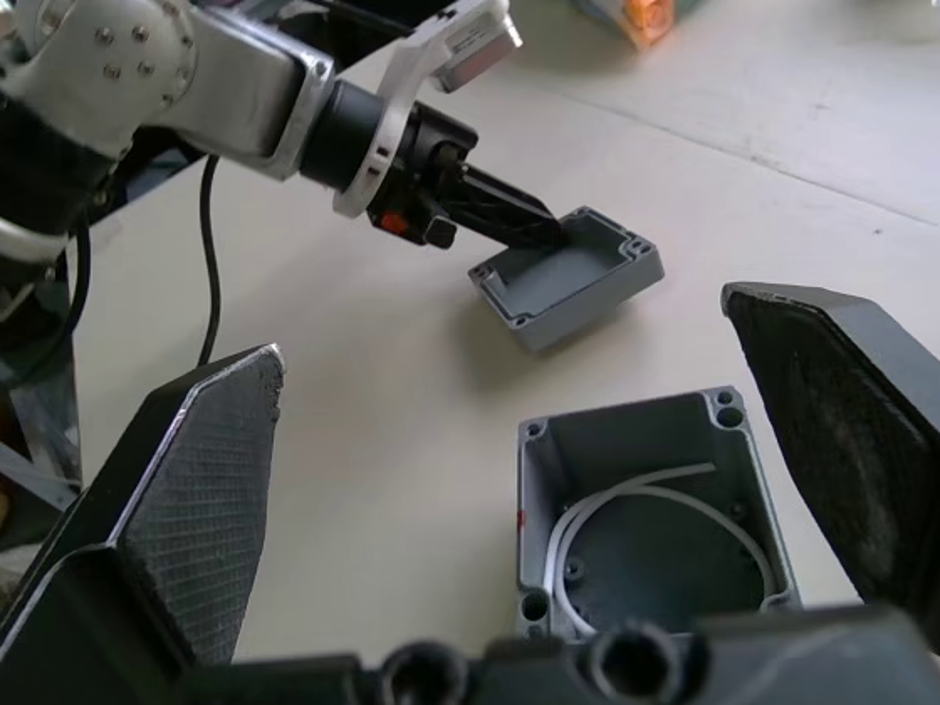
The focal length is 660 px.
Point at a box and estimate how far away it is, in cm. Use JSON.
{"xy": [658, 511], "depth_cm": 21.0}
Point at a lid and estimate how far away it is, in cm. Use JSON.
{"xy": [573, 274], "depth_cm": 31.4}
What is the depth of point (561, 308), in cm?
29.7
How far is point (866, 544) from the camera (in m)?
0.071
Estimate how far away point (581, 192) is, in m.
0.387
